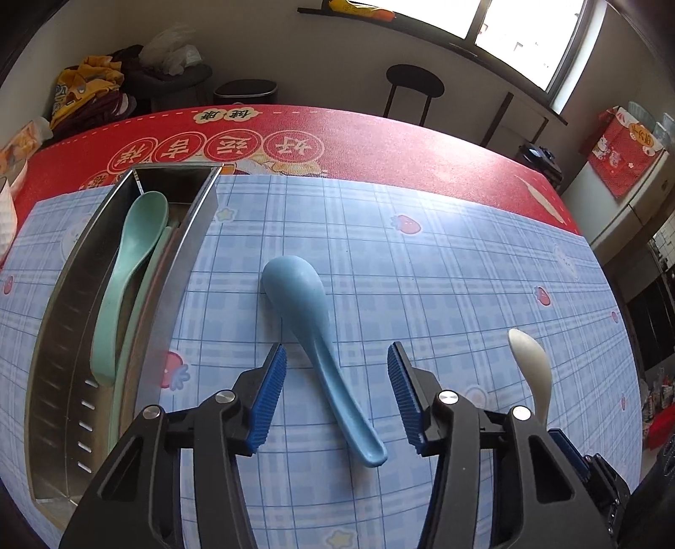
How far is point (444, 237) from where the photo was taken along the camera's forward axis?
0.767 feet

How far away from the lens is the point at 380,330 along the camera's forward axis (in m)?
0.170

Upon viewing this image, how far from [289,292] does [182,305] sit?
76mm

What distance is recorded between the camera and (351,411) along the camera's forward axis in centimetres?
13.2

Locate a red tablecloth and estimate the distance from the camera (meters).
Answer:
[380, 131], 0.336 meters

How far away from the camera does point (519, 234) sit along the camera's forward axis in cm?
27.4

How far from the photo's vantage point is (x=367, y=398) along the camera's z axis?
14.4 centimetres

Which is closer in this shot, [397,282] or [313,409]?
[313,409]

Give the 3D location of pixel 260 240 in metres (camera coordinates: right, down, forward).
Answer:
(-0.057, -0.030, 0.191)

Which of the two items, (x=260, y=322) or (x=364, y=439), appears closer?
(x=364, y=439)

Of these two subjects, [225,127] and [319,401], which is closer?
[319,401]

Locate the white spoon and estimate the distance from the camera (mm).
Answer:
(534, 372), 124 mm

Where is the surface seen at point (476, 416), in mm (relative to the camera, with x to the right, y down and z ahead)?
(44, 42, 64)

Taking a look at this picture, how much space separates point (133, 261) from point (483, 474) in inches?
11.25

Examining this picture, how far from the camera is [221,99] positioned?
2.174 feet

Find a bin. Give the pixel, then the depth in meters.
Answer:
(247, 91), 0.691 meters

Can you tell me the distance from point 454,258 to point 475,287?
0.034 m

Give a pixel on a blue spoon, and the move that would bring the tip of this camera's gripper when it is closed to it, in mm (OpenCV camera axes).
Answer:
(314, 334), offset (-12, -4, 17)

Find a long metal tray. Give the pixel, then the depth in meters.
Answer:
[186,262], 0.149 meters

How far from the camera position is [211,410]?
0.064 meters

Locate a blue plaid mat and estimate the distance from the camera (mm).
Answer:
(422, 275), 203 mm

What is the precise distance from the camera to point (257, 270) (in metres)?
0.177

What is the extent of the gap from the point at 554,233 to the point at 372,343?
0.385m
